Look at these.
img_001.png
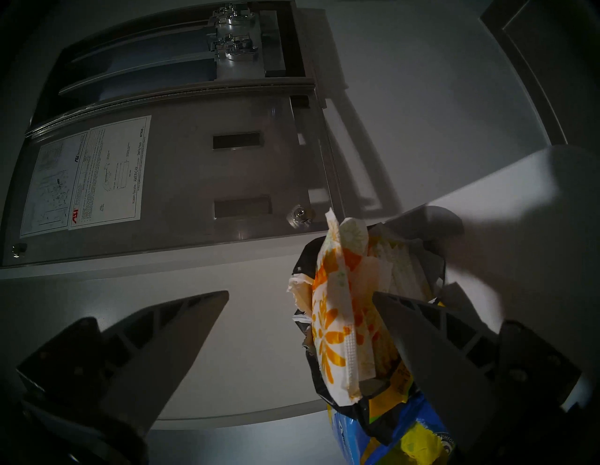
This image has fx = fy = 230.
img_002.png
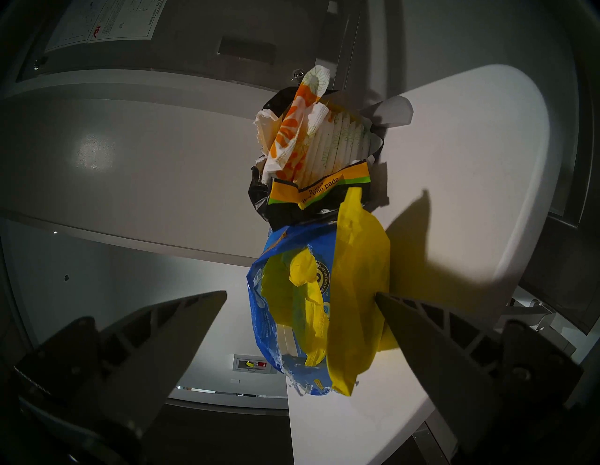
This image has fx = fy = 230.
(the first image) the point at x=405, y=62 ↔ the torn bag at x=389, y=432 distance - 72.4 cm
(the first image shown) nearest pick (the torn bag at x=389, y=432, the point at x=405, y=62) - the torn bag at x=389, y=432
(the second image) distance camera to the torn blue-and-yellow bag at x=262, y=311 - 20.0 cm
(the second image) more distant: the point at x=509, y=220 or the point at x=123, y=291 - the point at x=123, y=291
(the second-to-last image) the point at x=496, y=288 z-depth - 13.0 cm
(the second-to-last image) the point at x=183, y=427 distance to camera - 55.3 cm
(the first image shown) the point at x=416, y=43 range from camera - 53.8 cm
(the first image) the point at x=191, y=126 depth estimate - 37.9 cm
